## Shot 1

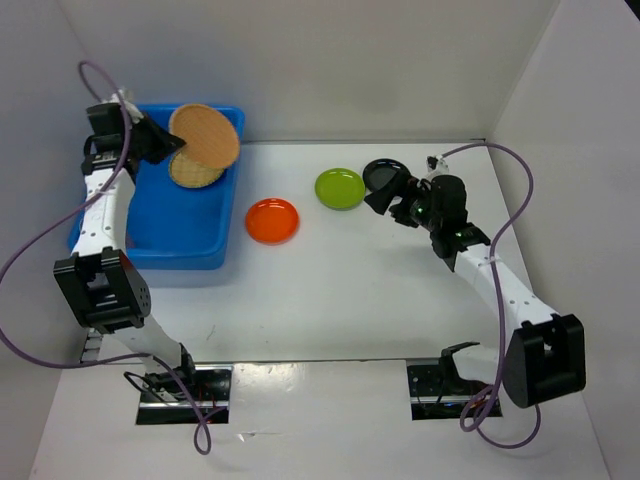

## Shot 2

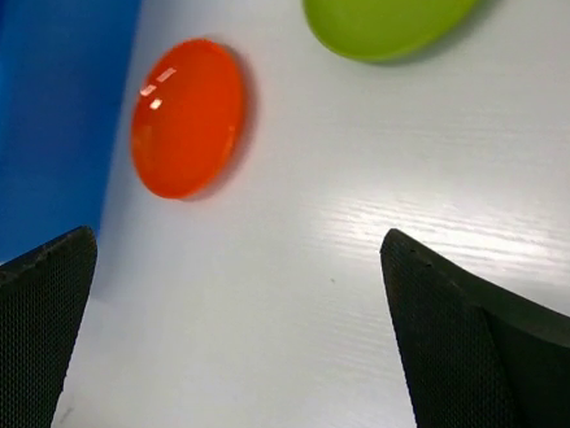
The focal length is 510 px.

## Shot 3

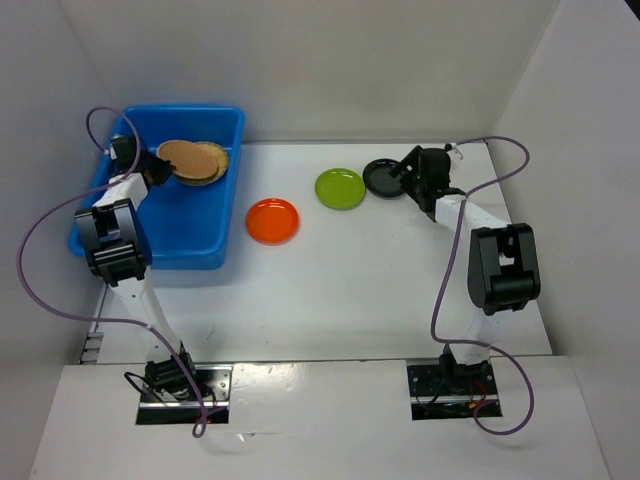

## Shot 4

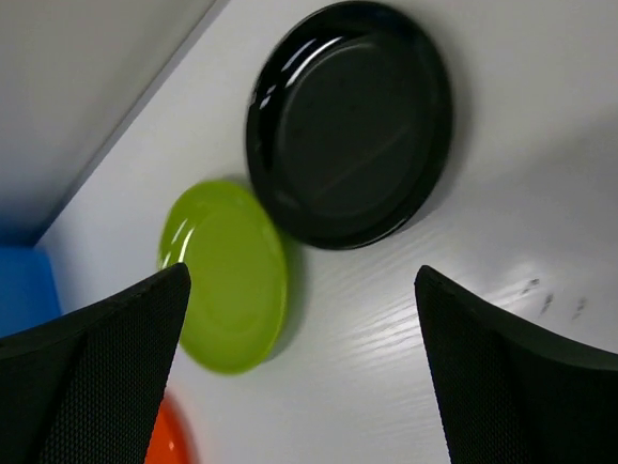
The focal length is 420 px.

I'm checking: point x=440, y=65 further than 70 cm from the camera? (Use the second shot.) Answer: No.
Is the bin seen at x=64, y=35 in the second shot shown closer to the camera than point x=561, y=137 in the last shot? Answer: No.
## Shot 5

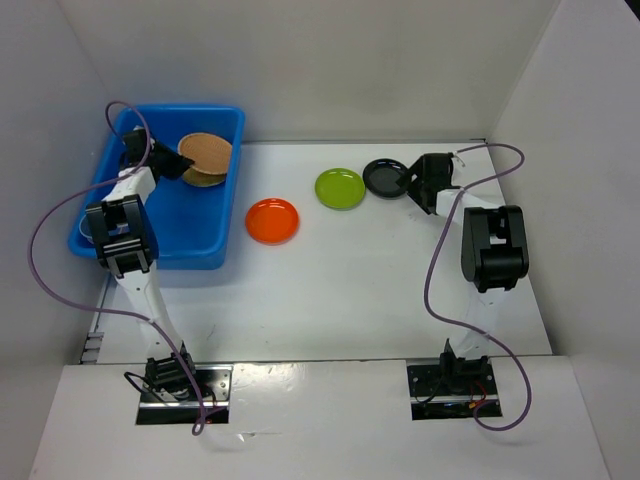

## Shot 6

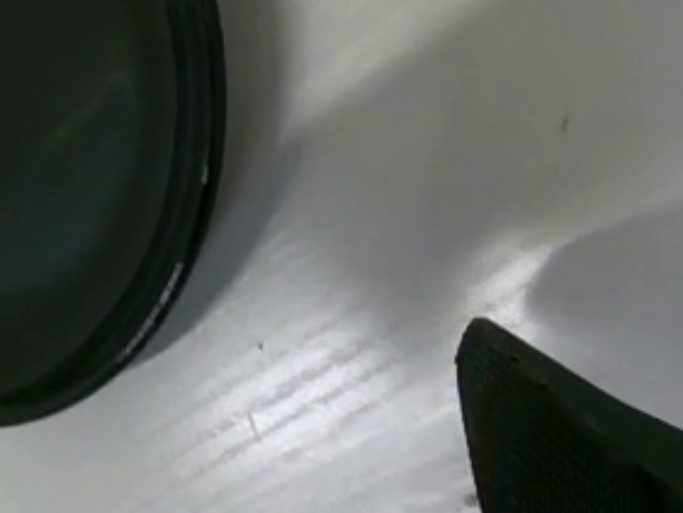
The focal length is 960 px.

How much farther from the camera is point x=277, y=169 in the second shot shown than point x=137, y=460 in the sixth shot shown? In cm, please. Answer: 19.4 cm.
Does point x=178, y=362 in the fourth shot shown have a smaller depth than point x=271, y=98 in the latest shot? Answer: No.
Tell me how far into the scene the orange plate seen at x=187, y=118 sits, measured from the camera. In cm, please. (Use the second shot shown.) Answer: Around 47.0 cm.
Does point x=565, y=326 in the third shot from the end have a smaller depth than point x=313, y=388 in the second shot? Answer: Yes.
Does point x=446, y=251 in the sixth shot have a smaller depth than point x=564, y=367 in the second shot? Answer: No.
